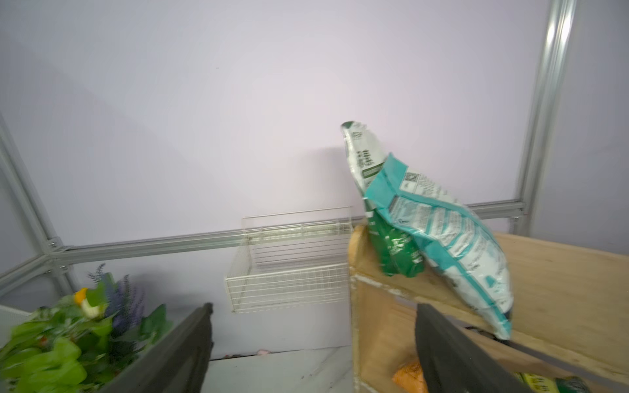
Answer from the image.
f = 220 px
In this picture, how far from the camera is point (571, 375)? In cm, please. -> 33.3 cm
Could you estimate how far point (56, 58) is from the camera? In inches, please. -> 17.3 in
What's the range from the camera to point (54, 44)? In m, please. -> 0.433 m
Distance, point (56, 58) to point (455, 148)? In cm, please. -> 86.9 cm
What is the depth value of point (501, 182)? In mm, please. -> 548 mm
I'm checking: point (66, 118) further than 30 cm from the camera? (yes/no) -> yes
